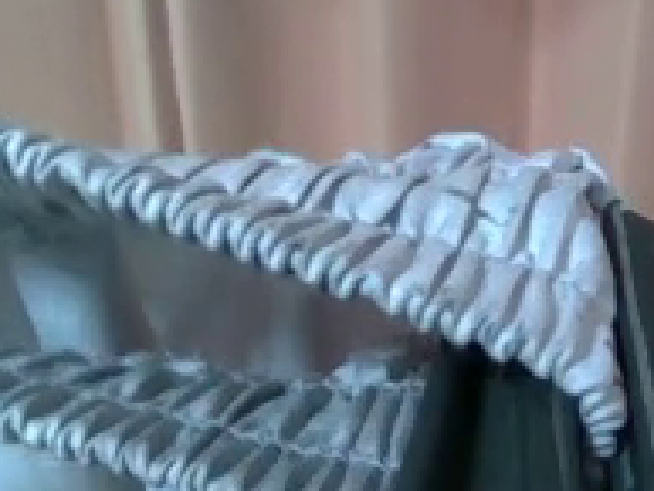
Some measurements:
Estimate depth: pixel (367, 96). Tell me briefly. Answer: Looking through the camera, pixel (367, 96) is about 0.782 metres away.
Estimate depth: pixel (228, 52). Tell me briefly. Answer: The distance between the lens and pixel (228, 52) is 0.806 metres.
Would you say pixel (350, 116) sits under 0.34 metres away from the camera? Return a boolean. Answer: False
